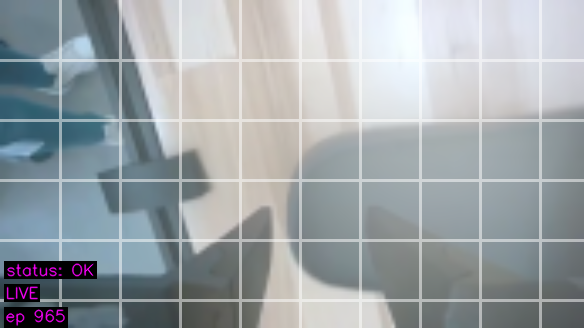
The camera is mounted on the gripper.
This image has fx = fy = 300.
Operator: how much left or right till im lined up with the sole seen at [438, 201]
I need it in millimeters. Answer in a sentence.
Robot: It comes to 51 millimeters to the right.
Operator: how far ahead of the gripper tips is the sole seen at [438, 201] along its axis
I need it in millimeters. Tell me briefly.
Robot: 15 millimeters.
